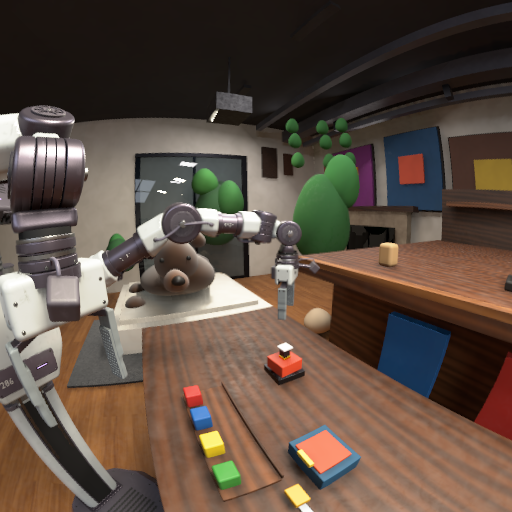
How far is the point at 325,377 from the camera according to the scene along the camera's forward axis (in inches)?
29.38

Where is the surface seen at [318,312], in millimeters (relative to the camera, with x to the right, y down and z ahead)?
(723, 653, 2621)

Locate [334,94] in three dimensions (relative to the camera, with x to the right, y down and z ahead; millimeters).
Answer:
(1379, -2837, 3329)

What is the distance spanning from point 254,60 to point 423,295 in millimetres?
3387

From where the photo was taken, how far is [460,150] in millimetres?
2378

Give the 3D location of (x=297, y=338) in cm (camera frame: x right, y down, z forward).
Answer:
(19.4, 38.6, 105.0)

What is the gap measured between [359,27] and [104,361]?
453.0 centimetres

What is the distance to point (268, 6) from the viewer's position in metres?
1.415

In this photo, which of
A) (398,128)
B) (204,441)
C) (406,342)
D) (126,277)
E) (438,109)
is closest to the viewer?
(204,441)

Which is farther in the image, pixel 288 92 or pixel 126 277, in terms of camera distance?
pixel 126 277

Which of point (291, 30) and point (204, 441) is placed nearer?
point (204, 441)

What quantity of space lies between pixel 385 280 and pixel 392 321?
6.68 inches

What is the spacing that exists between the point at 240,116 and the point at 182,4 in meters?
1.542

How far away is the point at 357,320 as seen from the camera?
123.2 centimetres

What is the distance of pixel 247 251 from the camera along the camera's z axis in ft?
17.535

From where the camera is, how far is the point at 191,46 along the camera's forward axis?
2027 mm

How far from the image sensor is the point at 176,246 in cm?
226.1

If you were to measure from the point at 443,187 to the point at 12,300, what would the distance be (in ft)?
14.216

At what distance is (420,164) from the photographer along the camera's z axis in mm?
3067

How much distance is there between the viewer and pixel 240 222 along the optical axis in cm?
60.2

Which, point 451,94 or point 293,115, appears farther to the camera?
point 293,115

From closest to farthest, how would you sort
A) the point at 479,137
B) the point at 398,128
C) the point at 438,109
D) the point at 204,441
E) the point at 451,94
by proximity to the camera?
the point at 204,441, the point at 451,94, the point at 479,137, the point at 438,109, the point at 398,128

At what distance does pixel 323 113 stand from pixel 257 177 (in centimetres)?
211.4
